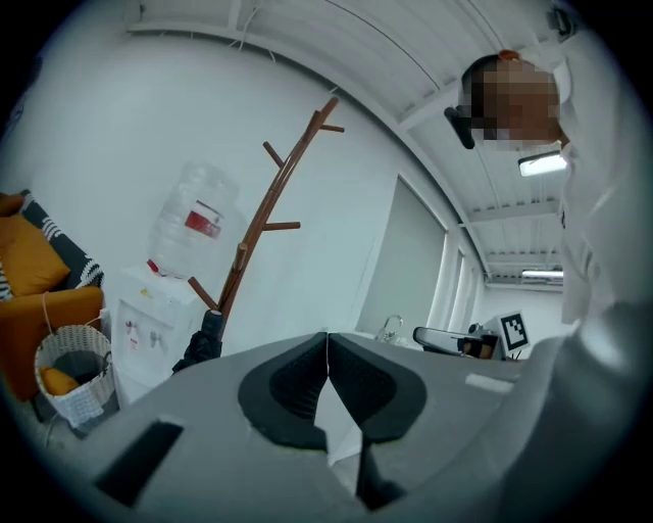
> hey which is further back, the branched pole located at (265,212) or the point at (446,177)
The point at (446,177).
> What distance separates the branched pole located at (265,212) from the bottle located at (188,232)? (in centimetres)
Somewhere around 36.4 centimetres.
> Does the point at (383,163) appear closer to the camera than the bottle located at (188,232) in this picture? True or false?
false
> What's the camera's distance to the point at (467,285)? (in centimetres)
248.5 centimetres.
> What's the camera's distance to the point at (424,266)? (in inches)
I'd say 66.7 inches.
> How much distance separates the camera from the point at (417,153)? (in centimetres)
About 135.4 centimetres.
